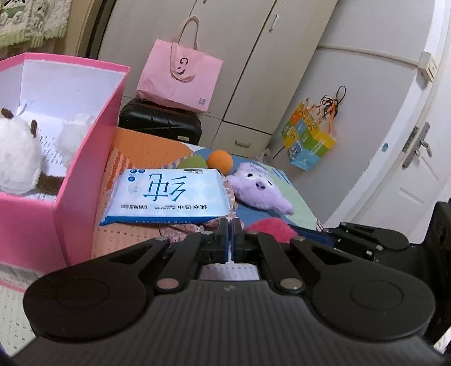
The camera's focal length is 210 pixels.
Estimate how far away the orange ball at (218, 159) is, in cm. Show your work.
Actual size ≈ 3.9 cm
Edge pixels: (209, 155), (232, 167)
Size in pixels = √((232 - 209)² + (167 - 155)²) = 26 px
Depth = focal length · actual size / size in pixels = 210 · 3.9 / 26 = 31.5 cm
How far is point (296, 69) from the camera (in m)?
1.02
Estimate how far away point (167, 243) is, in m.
0.10
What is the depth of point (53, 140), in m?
0.22
